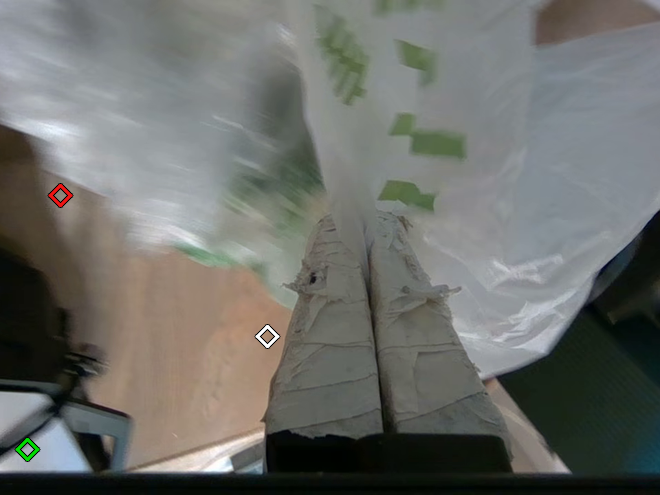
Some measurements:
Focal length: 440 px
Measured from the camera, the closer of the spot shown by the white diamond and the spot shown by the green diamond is the spot shown by the green diamond.
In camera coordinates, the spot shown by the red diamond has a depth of forty-eight centimetres.
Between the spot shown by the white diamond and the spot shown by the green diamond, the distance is fifty-nine centimetres.
